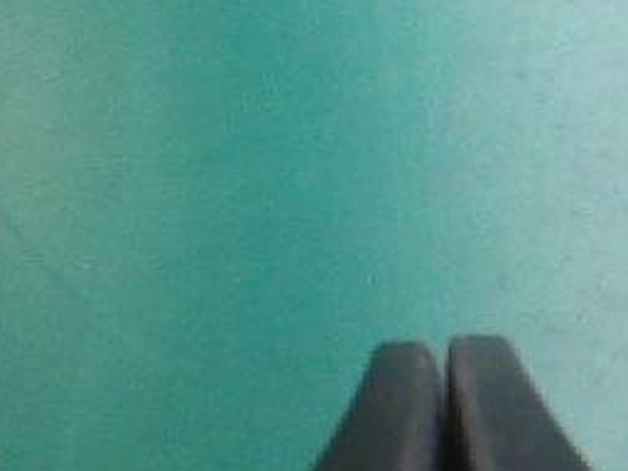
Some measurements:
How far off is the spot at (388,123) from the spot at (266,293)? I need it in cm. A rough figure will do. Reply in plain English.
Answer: Between the spot at (266,293) and the spot at (388,123), the distance is 5 cm.
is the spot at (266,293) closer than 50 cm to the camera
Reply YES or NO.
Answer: YES.
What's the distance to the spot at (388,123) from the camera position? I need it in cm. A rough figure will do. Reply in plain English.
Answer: From the lens, the spot at (388,123) is about 31 cm away.
